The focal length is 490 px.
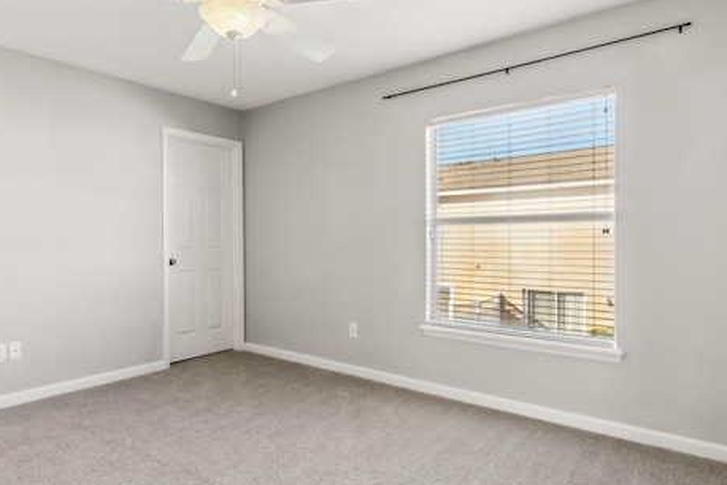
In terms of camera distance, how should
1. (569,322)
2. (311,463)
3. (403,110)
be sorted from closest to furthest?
1. (311,463)
2. (569,322)
3. (403,110)

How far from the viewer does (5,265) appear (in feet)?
10.1

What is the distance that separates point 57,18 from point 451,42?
7.86 ft

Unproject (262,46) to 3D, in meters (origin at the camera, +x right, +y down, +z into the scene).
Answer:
(-0.68, -1.31, 3.18)

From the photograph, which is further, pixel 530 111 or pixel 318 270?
pixel 318 270

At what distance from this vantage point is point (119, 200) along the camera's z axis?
3.73 m

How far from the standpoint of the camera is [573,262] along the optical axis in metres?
3.04

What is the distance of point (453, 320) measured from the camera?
352 centimetres

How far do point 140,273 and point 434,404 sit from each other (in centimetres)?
252

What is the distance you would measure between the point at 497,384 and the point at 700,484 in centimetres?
114

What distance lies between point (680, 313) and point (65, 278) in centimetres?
387

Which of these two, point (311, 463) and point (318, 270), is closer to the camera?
point (311, 463)

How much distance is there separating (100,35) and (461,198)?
102 inches

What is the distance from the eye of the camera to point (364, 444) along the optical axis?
8.82ft

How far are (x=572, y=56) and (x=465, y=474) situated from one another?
7.88 ft

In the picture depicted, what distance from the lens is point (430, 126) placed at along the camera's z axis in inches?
139

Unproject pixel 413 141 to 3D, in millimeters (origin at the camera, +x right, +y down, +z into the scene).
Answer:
(360, -745, 3629)

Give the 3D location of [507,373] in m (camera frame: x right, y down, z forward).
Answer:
(0.91, 0.84, 3.25)

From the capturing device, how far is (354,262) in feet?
13.1

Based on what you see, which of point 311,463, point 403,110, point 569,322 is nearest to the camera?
point 311,463

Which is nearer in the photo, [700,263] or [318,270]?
[700,263]

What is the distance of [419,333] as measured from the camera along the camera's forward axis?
3.64 m

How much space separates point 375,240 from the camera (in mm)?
3854
